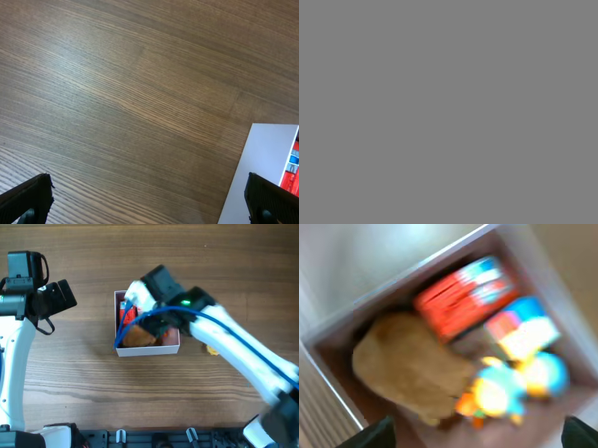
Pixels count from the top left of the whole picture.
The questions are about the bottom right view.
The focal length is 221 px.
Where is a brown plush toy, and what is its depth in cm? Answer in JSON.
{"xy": [405, 370], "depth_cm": 17.2}
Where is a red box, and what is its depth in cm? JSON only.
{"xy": [463, 295], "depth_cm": 19.0}
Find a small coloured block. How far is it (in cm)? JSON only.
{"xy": [527, 331], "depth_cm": 21.6}
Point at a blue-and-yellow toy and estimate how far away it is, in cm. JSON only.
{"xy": [520, 383], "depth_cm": 22.7}
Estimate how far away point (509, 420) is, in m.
0.261
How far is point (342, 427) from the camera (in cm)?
23.8
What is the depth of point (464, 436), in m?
0.255
